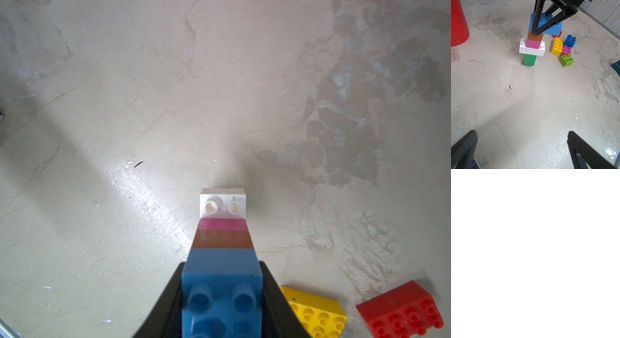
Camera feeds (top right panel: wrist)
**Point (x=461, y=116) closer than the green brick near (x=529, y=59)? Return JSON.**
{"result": true}

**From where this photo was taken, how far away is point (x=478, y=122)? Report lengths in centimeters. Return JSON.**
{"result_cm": 18.5}

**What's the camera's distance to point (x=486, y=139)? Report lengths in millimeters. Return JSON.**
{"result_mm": 177}

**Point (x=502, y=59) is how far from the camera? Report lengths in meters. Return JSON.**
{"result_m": 0.270}

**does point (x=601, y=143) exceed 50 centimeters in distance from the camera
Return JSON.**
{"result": false}

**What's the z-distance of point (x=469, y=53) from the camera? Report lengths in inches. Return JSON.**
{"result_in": 9.7}

